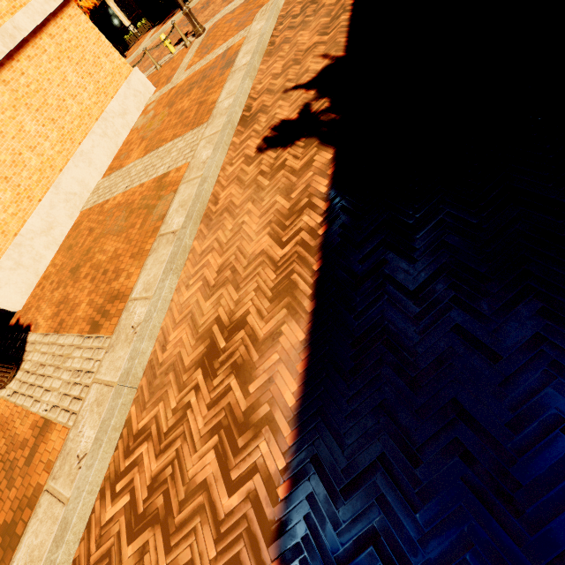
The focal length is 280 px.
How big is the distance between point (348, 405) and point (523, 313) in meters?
1.40

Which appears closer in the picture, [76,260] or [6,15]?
[76,260]

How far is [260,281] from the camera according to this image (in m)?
3.38

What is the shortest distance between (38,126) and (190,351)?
8.93 metres

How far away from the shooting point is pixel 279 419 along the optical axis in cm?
248

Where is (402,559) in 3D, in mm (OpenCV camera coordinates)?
(716, 1656, 1690)

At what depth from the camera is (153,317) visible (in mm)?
3926

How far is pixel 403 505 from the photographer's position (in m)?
1.80

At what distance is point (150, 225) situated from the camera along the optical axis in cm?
546

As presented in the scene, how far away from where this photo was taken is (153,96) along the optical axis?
10594mm

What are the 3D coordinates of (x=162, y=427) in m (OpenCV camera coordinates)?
(-1.32, 1.61, 3.12)

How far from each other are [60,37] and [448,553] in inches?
539

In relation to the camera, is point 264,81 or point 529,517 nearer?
point 529,517

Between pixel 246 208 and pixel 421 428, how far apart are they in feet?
11.3

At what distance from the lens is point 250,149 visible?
5.04m

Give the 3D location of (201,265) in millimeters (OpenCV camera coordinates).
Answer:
(-1193, -254, 4172)

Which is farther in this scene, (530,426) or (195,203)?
(195,203)

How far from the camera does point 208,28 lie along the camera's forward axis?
11172 millimetres

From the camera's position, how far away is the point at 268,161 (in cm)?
454

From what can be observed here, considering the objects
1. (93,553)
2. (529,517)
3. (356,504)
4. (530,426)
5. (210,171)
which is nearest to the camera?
(529,517)

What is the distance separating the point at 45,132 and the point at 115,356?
26.2 ft

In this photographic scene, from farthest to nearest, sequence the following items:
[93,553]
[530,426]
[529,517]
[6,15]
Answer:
[6,15] > [93,553] > [530,426] > [529,517]

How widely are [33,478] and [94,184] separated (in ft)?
26.7
